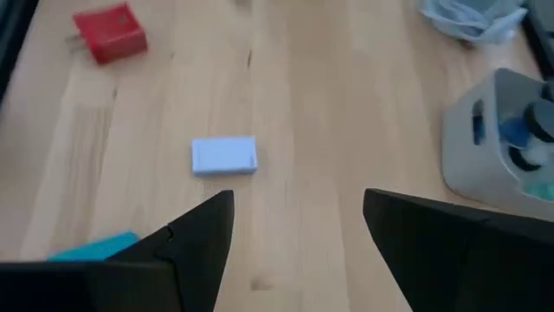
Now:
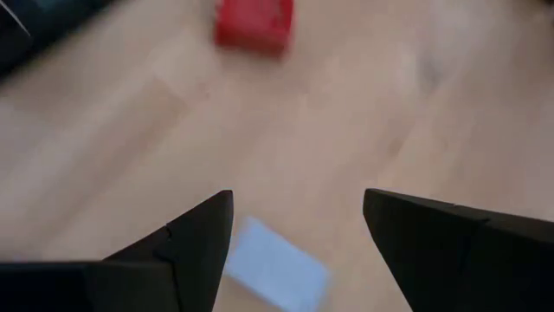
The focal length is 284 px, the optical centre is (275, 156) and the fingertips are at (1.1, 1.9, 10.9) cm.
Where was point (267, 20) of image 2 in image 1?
[122, 28]
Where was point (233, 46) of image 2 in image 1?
[111, 58]
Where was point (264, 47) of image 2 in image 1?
[131, 46]
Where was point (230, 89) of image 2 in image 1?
[129, 84]
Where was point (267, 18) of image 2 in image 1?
[121, 26]
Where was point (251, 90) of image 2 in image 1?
[142, 77]
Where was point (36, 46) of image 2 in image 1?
out of view
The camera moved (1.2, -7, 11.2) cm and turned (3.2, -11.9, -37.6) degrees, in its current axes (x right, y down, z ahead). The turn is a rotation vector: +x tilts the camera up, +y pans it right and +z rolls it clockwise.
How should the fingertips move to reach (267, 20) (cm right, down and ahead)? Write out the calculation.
Same point in image 1: (122, 28)
Lens distortion: small, but the point shifts too little to triangulate reliably
Estimated depth ≈ 20.5 cm
Right of the camera = (x - centre x) * depth / focal length = (267 - 275) * 20.5 / 284 = -0.6 cm
Down from the camera = (y - centre y) * depth / focal length = (20 - 156) * 20.5 / 284 = -9.8 cm
Offset = (right, down, depth) - fingertips = (-0.6, -9.8, 20.5) - (1.1, 1.9, 10.9) = (-1.7, -11.7, 9.6) cm
Between the fingers? no
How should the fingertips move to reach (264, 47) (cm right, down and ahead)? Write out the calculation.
Same point in image 1: (131, 46)
Lens distortion: small, but the point shifts too little to triangulate reliably
Estimated depth ≈ 21.4 cm
Right of the camera = (x - centre x) * depth / focal length = (264 - 275) * 21.4 / 284 = -0.8 cm
Down from the camera = (y - centre y) * depth / focal length = (47 - 156) * 21.4 / 284 = -8.2 cm
Offset = (right, down, depth) - fingertips = (-0.8, -8.2, 21.4) - (1.1, 1.9, 10.9) = (-1.9, -10.1, 10.5) cm
Between the fingers? no
